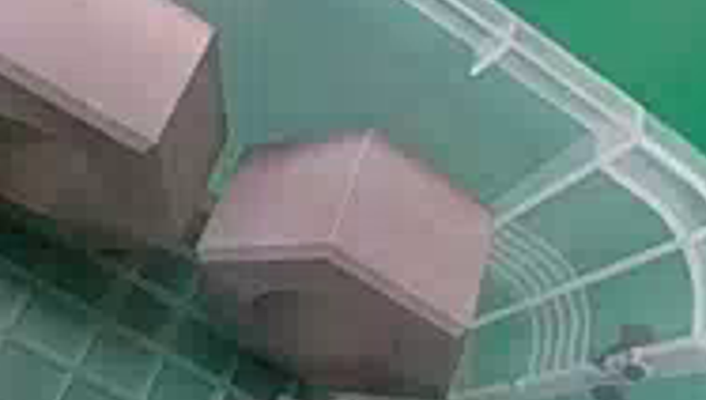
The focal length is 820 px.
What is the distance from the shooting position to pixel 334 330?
0.842 ft

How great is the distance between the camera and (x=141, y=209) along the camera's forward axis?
237 mm

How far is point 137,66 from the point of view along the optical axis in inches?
8.41

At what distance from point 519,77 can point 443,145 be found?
0.04m

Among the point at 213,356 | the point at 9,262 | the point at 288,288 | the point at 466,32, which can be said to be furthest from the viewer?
the point at 213,356

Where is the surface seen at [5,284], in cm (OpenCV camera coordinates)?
(-11.6, 2.8, 26.5)

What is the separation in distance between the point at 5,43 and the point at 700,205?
19.7 centimetres

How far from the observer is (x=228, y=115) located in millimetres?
274

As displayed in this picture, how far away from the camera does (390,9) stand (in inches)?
8.82

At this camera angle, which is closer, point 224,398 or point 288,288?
point 288,288

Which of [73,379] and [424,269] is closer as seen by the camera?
[424,269]

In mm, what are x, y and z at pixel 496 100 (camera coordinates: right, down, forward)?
(41, -29, 238)

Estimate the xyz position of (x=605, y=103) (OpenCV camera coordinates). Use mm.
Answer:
(71, -27, 234)

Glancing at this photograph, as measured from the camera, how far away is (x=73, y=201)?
245 mm

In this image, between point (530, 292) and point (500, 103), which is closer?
point (500, 103)

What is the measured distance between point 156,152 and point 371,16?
0.07 metres

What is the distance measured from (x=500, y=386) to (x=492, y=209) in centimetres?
6.9

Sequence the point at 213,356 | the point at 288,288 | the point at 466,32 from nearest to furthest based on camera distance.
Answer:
the point at 466,32
the point at 288,288
the point at 213,356

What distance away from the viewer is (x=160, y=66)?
21.7cm

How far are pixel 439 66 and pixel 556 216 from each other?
0.07m

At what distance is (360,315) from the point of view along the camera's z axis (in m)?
0.24

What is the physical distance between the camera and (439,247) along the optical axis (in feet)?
0.79
